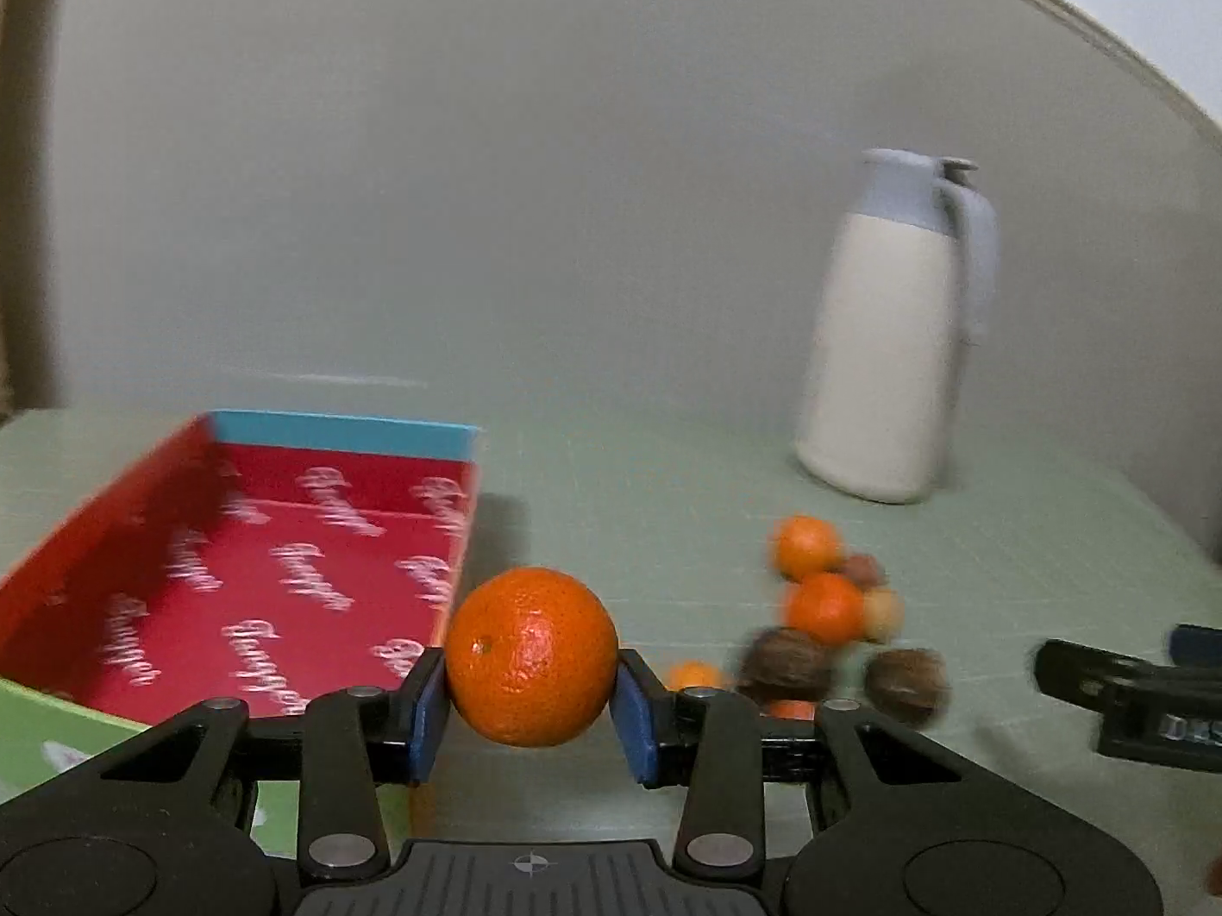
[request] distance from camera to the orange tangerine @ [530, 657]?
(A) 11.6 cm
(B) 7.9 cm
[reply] A
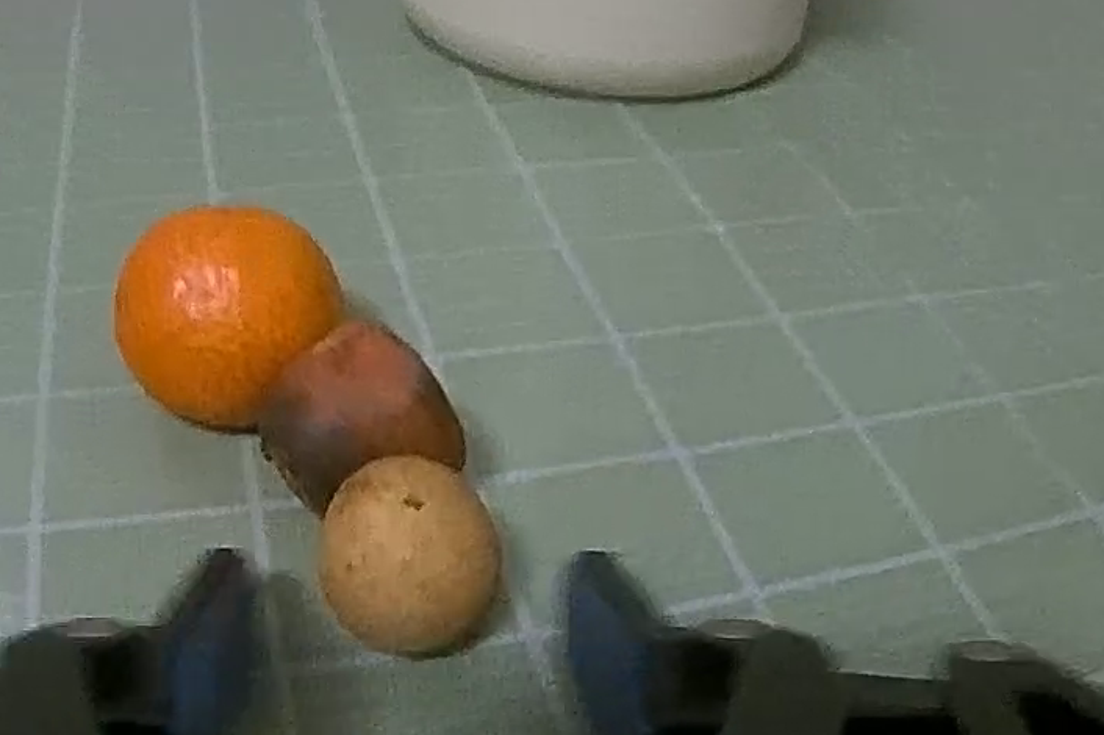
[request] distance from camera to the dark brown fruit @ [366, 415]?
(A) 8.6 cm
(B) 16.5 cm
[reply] B
